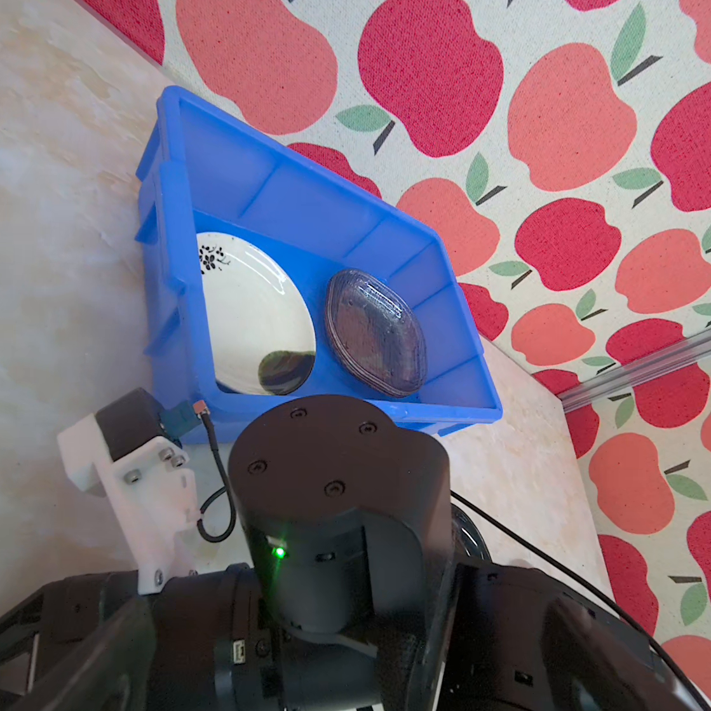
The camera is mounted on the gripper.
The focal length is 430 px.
Is the right half of the image free of the part of the blue bin near column 225, row 181?

yes

Turned upside down by a half turn, would the image show the blue bin near column 225, row 181 in its left half?

no

